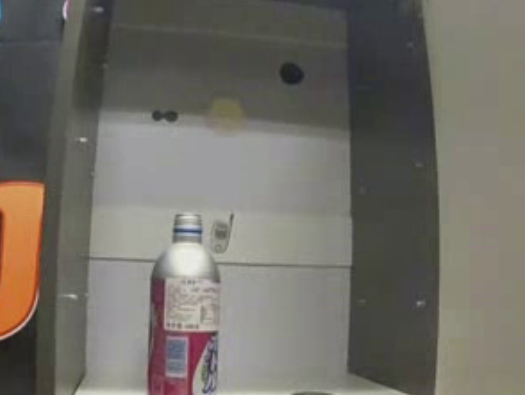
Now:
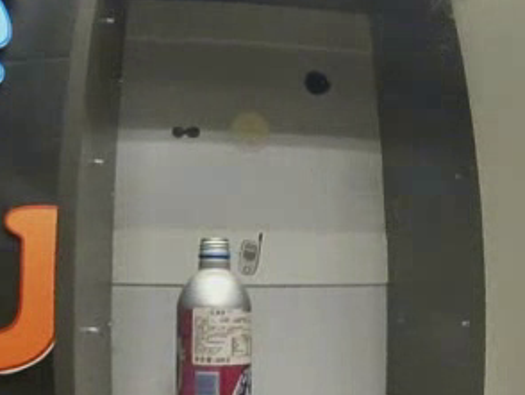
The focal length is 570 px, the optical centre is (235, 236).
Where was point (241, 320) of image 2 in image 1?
[211, 290]
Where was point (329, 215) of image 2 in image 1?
[298, 198]
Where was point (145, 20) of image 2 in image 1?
[131, 8]
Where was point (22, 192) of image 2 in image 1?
[5, 168]
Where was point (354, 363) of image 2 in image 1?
[317, 339]
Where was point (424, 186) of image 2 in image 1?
[388, 175]
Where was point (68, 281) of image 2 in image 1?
[51, 257]
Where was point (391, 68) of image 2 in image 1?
[364, 63]
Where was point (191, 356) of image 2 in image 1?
[163, 322]
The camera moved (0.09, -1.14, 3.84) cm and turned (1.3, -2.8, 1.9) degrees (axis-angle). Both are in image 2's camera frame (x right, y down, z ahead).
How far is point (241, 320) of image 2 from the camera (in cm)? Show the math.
In image 1: (211, 290)
Lens distortion: too large to triangulate
Depth ≈ 44.5 cm
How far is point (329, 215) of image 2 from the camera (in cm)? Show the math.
In image 1: (298, 198)
Lens distortion: too large to triangulate
Depth ≈ 71.1 cm
